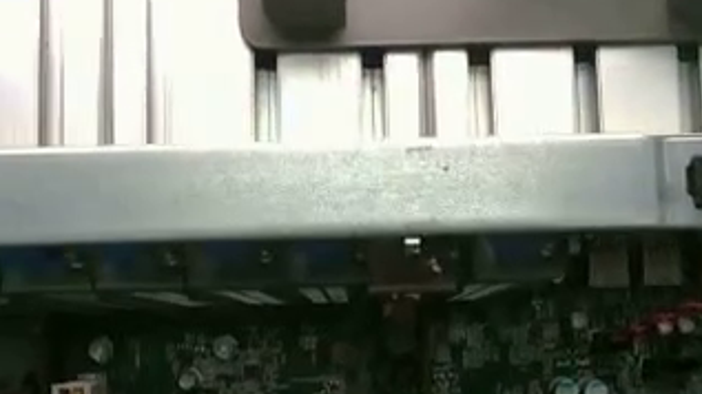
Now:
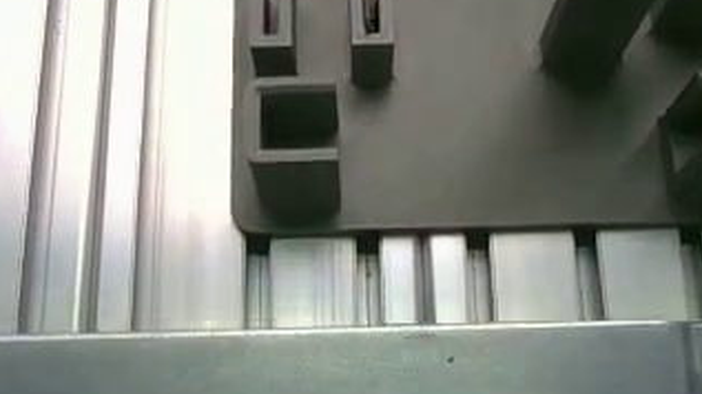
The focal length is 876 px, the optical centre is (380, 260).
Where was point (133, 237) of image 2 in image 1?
[145, 54]
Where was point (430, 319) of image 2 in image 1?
[432, 132]
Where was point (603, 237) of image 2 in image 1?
[602, 53]
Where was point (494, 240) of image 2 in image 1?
[496, 55]
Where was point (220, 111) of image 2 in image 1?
out of view
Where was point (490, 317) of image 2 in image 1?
[490, 130]
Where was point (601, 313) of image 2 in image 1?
[596, 126]
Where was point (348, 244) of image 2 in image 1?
[354, 59]
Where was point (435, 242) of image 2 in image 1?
[438, 57]
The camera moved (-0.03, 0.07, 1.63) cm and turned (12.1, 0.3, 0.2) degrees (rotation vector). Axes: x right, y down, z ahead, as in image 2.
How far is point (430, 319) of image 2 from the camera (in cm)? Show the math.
Same point in image 1: (432, 132)
Lens distortion: small
Corrected for the turn = (432, 132) rotated by (-12.1, -0.3, -0.2) degrees = (427, 318)
Shift in x = 427 - 430 = -3 px, too small to triangulate
Depth ≈ 31.1 cm
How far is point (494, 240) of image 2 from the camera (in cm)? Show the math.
Same point in image 1: (496, 55)
Lens distortion: small
Corrected for the turn = (496, 55) rotated by (-12.1, -0.3, -0.2) degrees = (488, 243)
Shift in x = 488 - 494 = -6 px, too small to triangulate
Depth ≈ 32.0 cm
